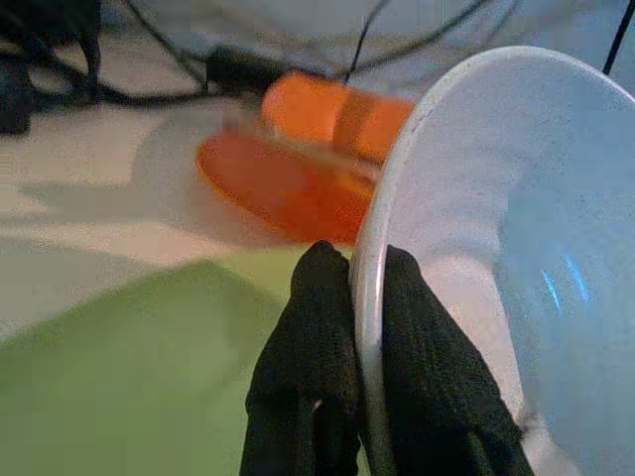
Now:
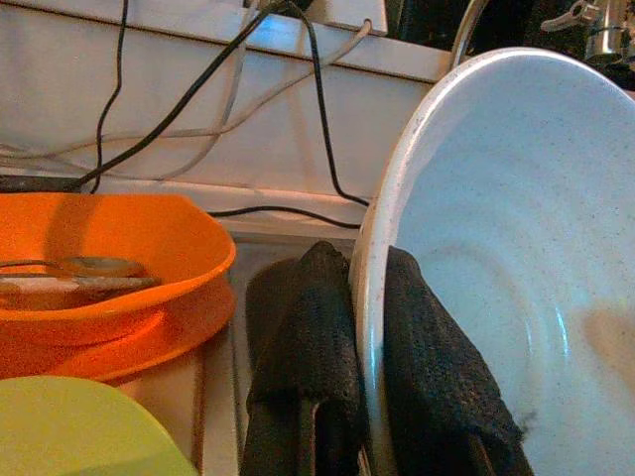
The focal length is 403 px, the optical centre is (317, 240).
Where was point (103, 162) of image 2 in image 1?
[358, 59]
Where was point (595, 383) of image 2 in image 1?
out of view
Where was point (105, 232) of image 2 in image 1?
[373, 132]
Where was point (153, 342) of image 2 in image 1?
hidden
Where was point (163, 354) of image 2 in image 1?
hidden
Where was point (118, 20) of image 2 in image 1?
out of view
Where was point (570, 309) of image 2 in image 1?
out of view
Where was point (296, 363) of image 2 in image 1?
on the gripper
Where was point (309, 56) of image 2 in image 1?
out of view
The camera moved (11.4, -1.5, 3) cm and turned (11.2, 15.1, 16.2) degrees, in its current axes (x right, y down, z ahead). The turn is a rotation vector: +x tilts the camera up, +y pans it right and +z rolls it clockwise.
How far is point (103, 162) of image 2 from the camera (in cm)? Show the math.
Match in image 1: (358, 59)
Lens distortion: small
Without the rotation = (358, 59) rotated by (-11.2, -15.1, -16.2) degrees = (213, 154)
Disparity in x = 213 - 103 = 110 px
Pixels from centre = 213 - 317 = -104 px
Depth = (focal length · move right - pixels from centre · move ahead) / disparity = (403 · 11.4 - (-104) · 3) / 110 = (4594.2 - (-312)) / 110 = 4906.2 / 110 = 44.6 cm
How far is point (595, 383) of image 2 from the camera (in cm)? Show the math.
Match in image 1: out of view, so can't triangulate
Depth by eye ≈ 15.3 cm
